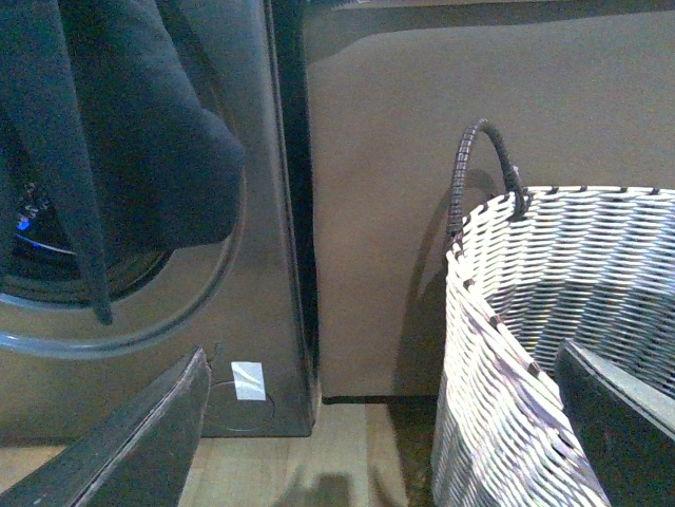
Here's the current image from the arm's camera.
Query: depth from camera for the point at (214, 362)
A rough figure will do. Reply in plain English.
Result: 57 centimeters, roughly.
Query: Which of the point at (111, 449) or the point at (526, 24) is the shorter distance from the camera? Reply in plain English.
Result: Closer: the point at (111, 449)
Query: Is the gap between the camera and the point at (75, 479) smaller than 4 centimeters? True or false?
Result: false
